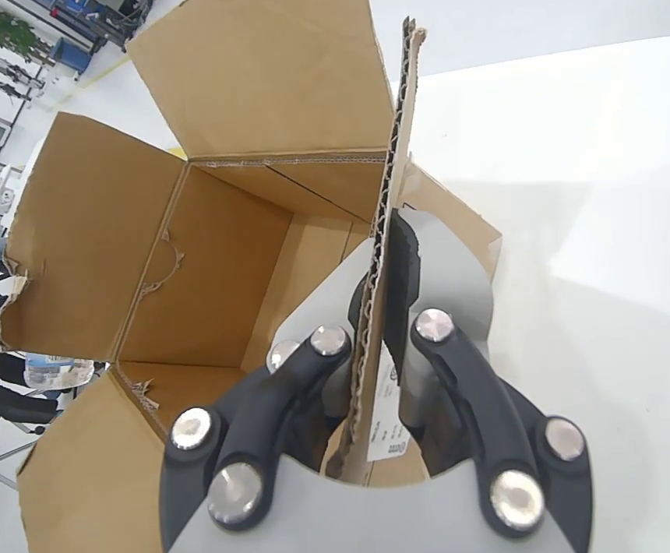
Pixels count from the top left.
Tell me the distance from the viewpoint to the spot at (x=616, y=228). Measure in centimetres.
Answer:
around 26.0 cm
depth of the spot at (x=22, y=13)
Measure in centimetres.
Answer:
around 428.4 cm
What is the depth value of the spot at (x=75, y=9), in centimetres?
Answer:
around 416.2 cm
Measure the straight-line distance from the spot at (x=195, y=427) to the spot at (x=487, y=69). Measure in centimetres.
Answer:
around 43.8 cm
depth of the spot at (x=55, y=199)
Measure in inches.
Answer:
around 13.5 in
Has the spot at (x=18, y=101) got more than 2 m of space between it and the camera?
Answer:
yep
